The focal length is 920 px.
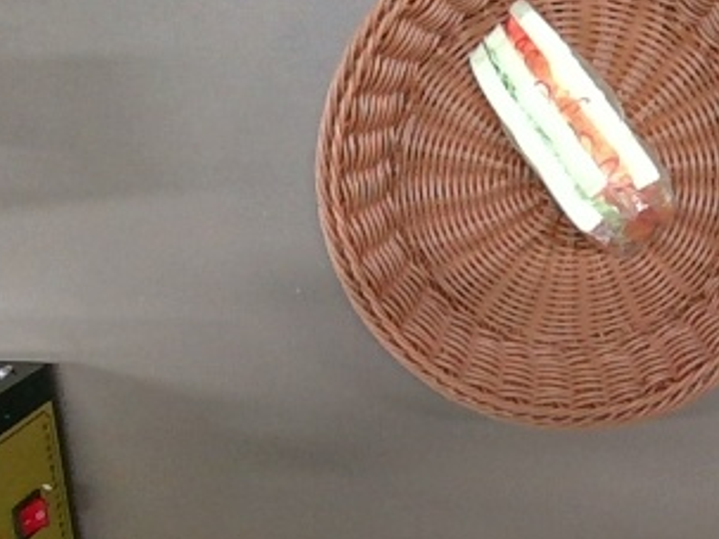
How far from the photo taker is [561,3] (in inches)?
21.13

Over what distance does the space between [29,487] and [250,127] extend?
0.27 metres

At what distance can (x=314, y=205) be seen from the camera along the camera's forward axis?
0.60m

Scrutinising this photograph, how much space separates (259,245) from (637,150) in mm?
266

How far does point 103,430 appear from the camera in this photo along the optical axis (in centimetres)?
66.4

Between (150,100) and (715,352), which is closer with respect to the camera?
(715,352)

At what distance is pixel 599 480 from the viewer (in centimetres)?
60.6

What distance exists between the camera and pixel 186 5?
59.1cm

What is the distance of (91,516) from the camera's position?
68.1 centimetres

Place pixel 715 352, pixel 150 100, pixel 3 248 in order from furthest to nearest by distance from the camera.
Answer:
pixel 3 248 > pixel 150 100 > pixel 715 352

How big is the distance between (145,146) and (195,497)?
9.53 inches

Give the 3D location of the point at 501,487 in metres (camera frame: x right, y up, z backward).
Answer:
(0.098, -0.151, -0.620)

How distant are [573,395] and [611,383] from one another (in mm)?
25

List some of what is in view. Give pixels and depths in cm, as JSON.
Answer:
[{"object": "sandwich", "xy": [568, 127], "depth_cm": 46.3}, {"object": "basket", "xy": [459, 269], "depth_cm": 58.1}]

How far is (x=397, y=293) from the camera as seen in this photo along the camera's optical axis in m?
0.57

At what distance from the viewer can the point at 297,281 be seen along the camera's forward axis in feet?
2.02

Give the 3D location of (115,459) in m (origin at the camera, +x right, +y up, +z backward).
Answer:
(-0.169, -0.134, -0.667)

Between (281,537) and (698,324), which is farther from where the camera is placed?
(281,537)
